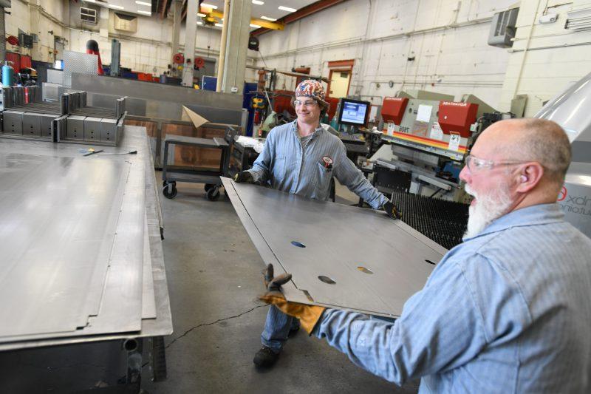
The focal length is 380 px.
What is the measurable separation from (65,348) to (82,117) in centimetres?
199

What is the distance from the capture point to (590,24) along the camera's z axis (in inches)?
146

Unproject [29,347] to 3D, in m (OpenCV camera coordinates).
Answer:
(-0.55, 0.31, 0.80)

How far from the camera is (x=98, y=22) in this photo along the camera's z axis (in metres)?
17.8

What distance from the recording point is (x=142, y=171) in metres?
2.46

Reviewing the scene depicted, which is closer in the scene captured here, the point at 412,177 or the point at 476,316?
the point at 476,316

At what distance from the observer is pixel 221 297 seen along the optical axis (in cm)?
278

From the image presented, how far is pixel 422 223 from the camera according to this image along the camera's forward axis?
2.98 metres

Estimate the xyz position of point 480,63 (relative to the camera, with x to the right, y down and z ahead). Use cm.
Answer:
(316, -228, 655)

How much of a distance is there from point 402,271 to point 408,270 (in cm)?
4

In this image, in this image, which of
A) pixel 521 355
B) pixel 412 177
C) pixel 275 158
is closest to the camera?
pixel 521 355

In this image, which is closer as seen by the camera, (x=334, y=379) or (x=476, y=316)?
(x=476, y=316)

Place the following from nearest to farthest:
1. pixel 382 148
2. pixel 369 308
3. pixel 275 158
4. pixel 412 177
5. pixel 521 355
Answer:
pixel 521 355
pixel 369 308
pixel 275 158
pixel 412 177
pixel 382 148

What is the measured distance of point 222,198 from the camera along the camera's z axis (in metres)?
5.36

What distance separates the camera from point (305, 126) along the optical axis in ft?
8.00

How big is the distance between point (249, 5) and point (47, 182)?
5473mm

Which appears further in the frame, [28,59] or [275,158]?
[28,59]

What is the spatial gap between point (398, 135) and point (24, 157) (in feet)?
13.8

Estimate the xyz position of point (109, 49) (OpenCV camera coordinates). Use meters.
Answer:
(-8.72, -6.94, 18.03)

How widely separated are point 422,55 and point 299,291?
8060 mm

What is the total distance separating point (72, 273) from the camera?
3.61 feet

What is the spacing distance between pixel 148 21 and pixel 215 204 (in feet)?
56.6

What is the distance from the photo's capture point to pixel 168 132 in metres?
5.80
